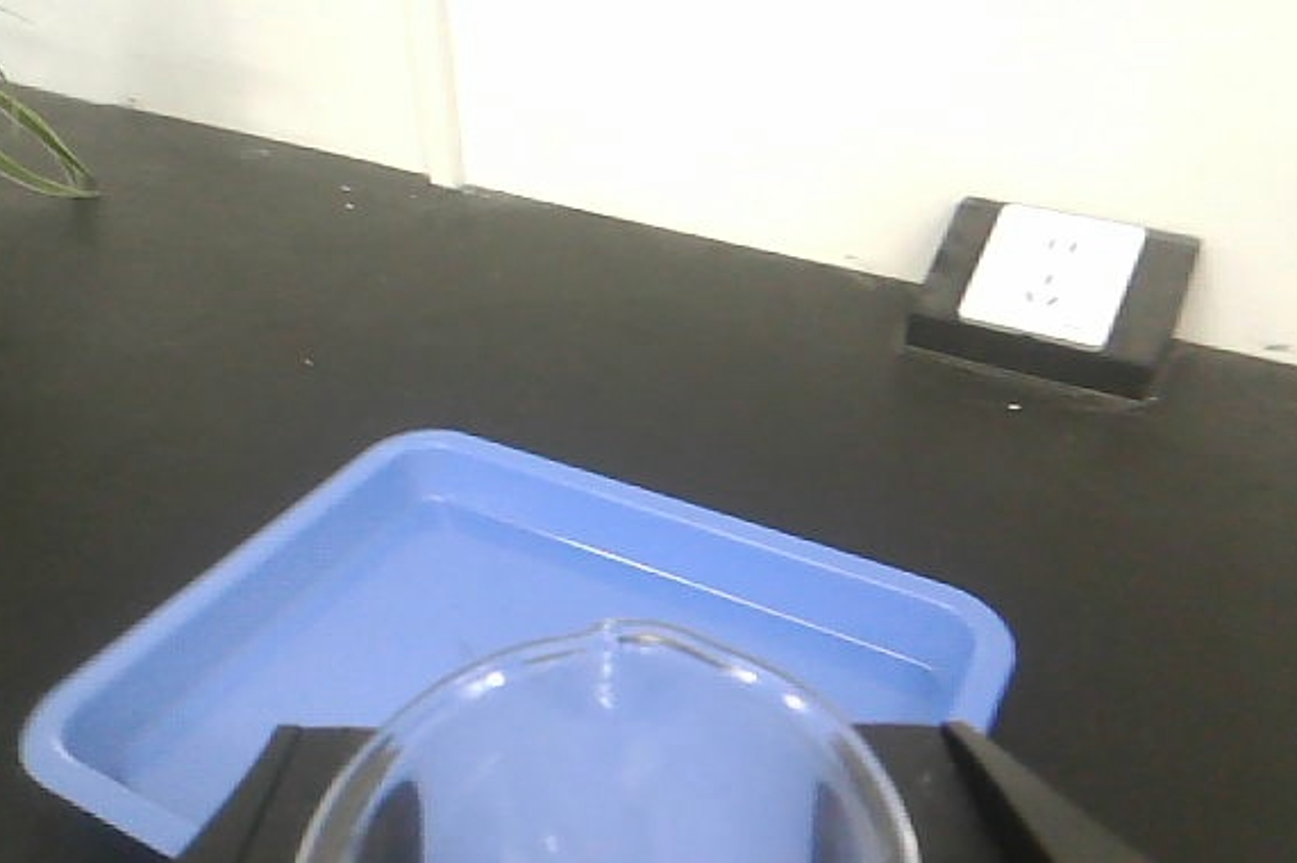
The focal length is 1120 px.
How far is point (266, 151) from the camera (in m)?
1.023
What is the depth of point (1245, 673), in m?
0.489
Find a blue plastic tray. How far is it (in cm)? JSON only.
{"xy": [448, 550], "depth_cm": 55.3}
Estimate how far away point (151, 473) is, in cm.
61.5
